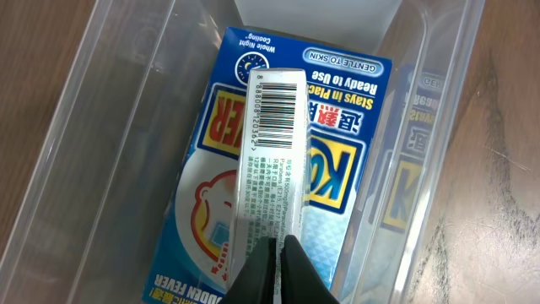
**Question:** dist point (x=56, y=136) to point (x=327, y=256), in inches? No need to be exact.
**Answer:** about 9 in

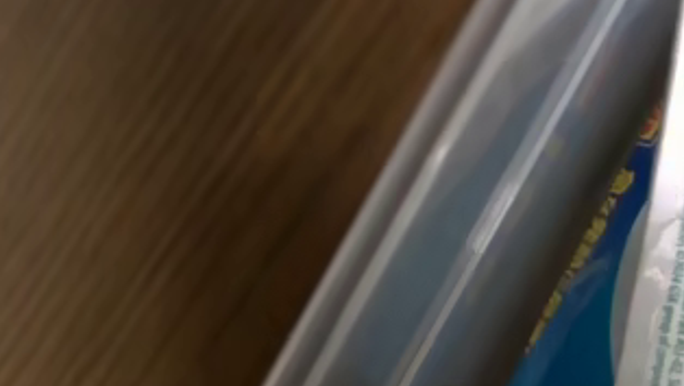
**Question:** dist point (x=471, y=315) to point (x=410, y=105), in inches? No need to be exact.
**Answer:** about 2 in

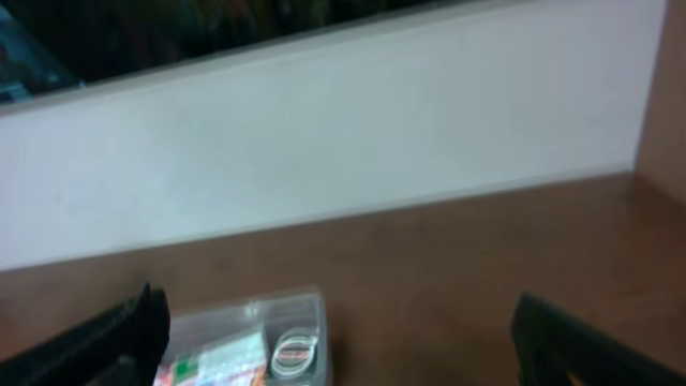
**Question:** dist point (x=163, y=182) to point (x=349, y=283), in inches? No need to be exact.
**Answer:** about 18 in

